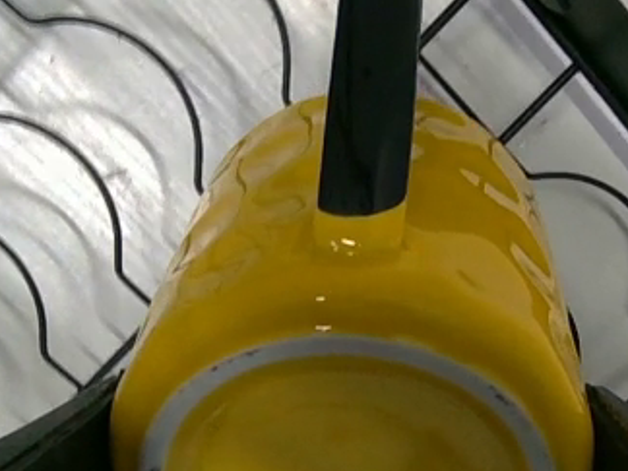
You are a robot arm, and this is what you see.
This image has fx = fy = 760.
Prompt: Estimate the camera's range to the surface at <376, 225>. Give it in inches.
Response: approx. 4.3 in

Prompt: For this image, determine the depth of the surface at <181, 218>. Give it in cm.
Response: approx. 25.1 cm

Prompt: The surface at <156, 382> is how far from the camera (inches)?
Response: approx. 4.5 in

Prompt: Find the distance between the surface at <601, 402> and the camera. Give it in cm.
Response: approx. 12.6 cm

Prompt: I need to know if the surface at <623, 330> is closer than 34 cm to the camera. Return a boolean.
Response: true

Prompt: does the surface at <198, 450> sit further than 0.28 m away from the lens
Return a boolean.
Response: false

